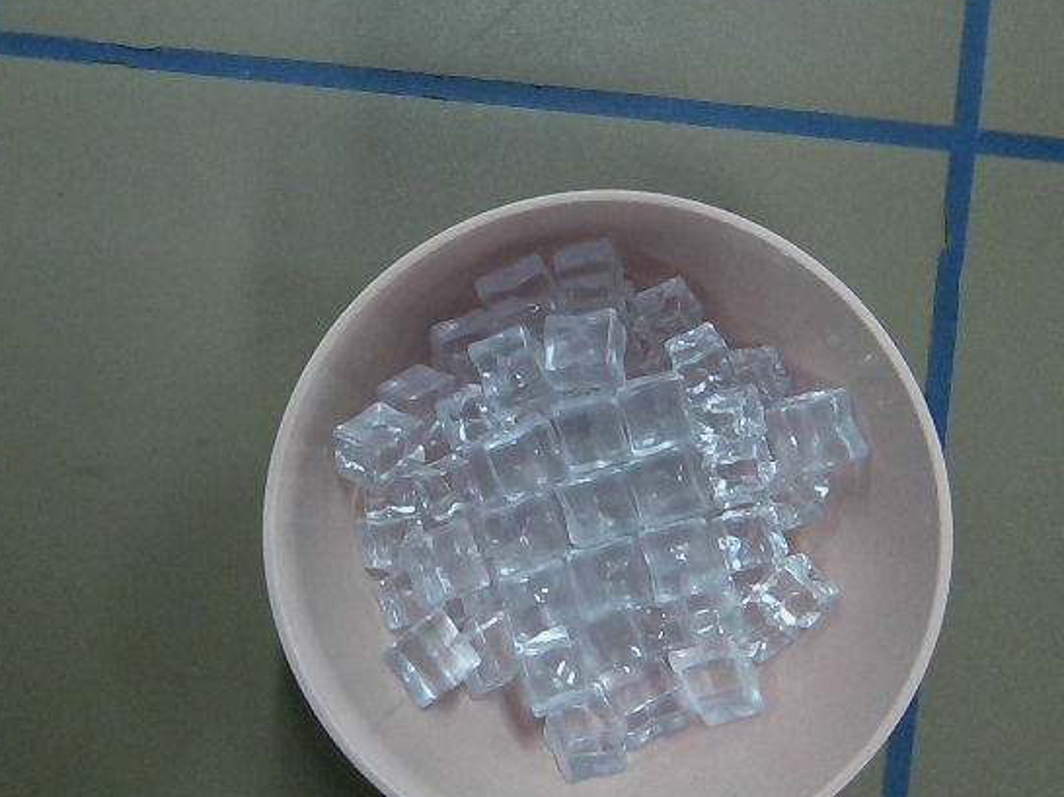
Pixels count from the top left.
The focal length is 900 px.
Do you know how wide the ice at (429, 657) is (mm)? approximately 26mm
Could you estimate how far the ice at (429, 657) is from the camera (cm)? approximately 31.6cm
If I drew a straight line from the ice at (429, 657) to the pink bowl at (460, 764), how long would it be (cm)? approximately 3.6cm
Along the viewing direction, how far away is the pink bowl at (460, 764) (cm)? approximately 30.1cm
